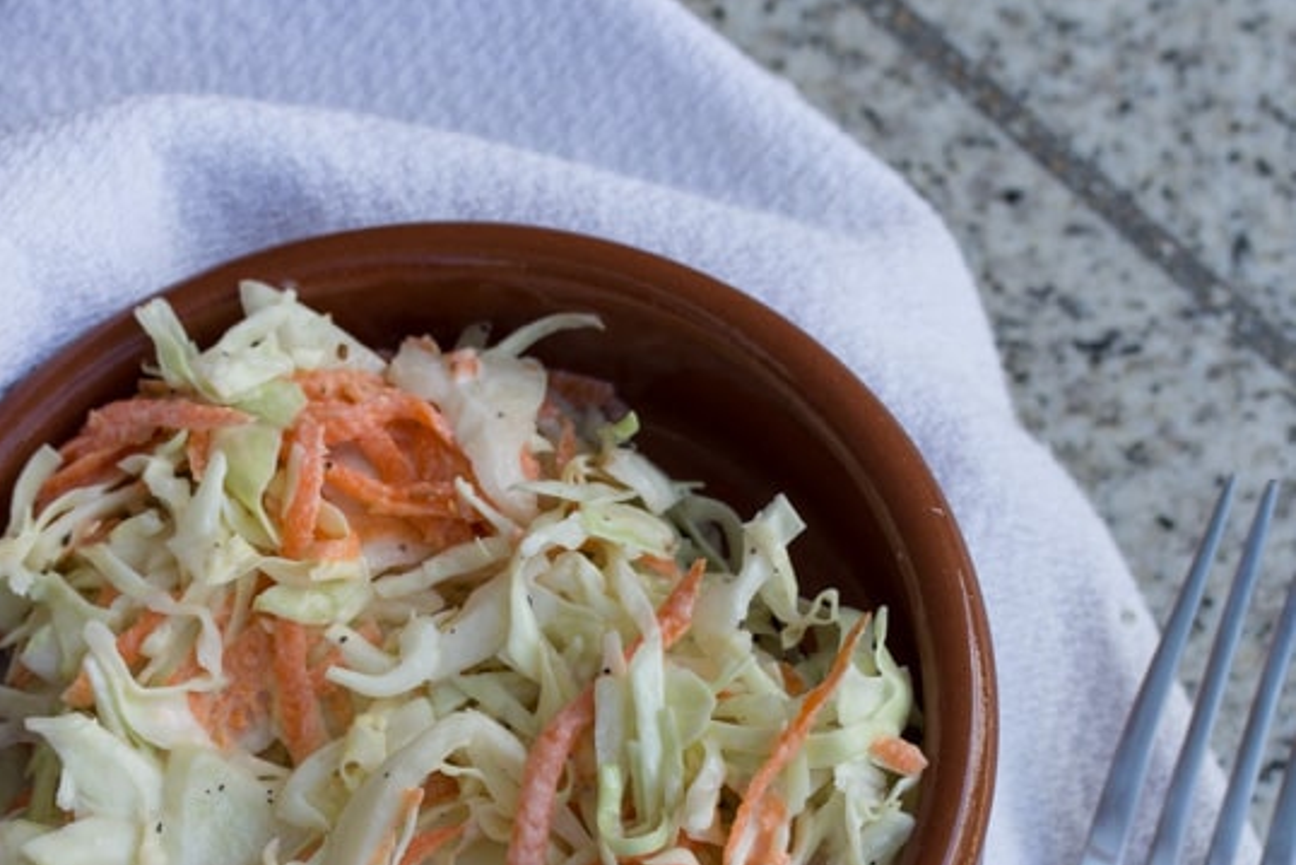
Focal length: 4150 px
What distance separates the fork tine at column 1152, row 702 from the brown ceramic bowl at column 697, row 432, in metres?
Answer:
About 0.061 m.
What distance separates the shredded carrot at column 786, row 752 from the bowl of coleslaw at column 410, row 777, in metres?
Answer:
About 0.040 m.
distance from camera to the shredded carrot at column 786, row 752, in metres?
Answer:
About 0.437 m.
